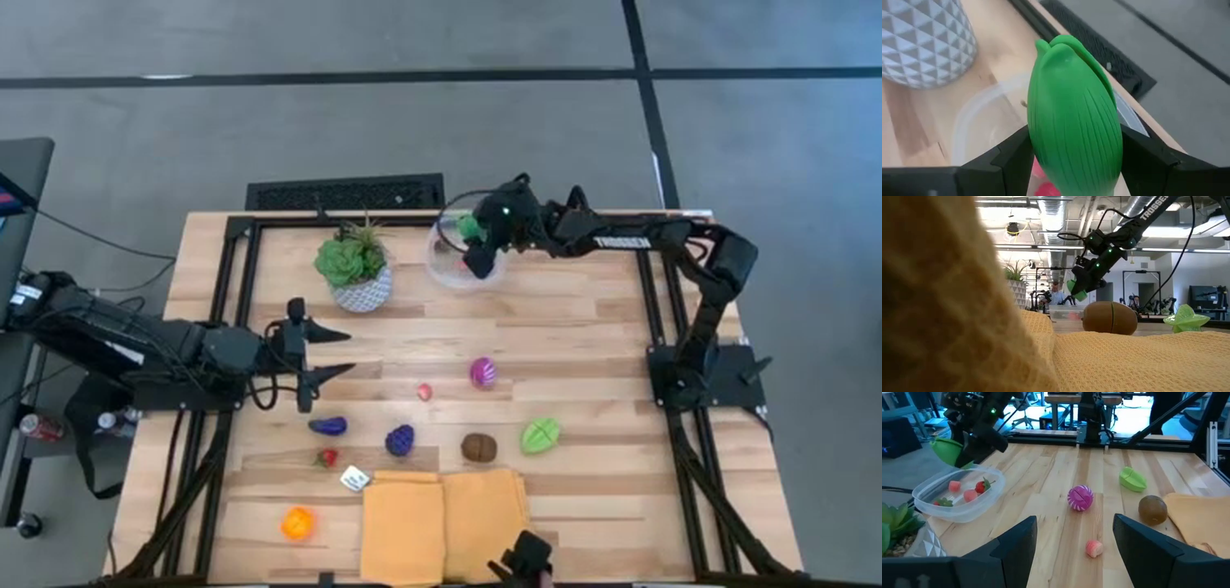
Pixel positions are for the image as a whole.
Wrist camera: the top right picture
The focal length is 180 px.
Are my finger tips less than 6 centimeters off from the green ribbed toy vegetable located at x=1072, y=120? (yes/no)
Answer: yes
